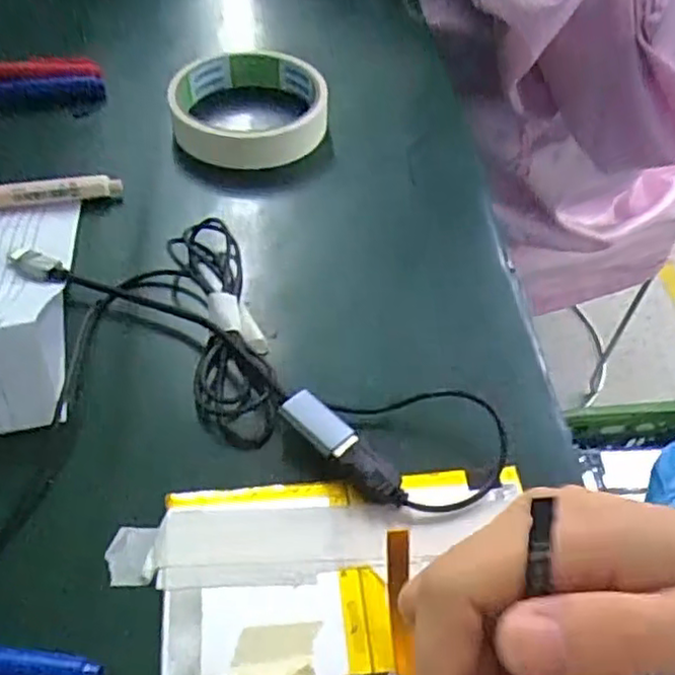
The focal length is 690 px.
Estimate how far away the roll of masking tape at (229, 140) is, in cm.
39.1
